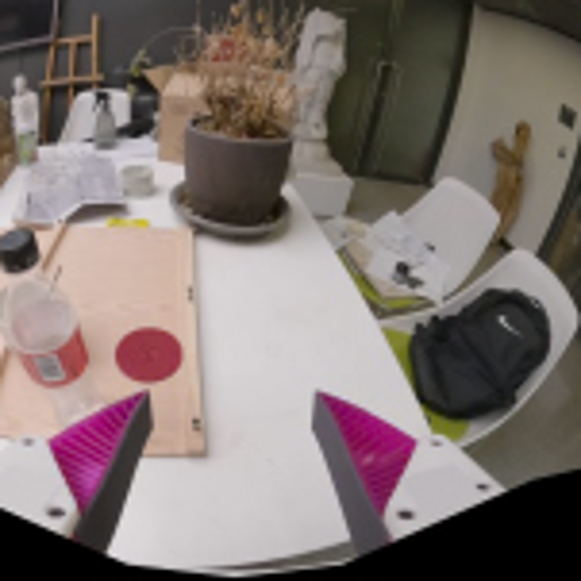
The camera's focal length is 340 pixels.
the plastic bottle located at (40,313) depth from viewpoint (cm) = 18
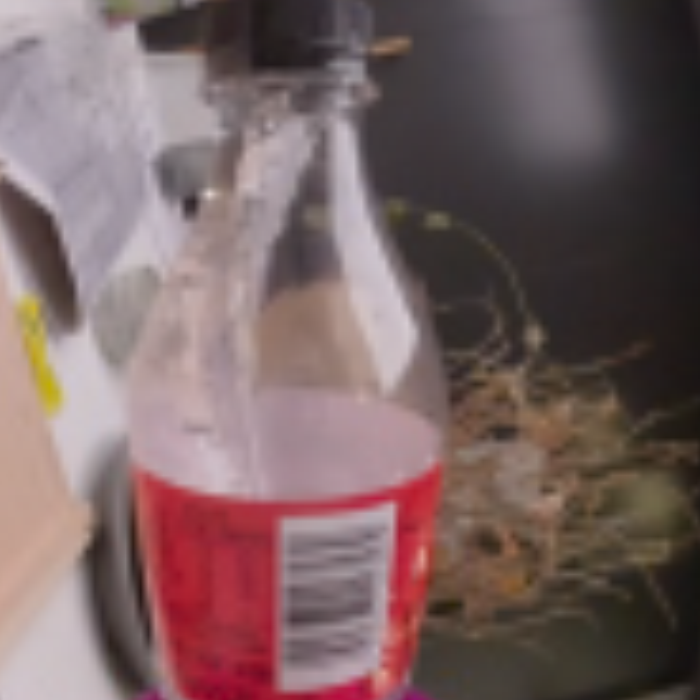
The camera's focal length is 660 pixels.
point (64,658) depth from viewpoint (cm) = 38
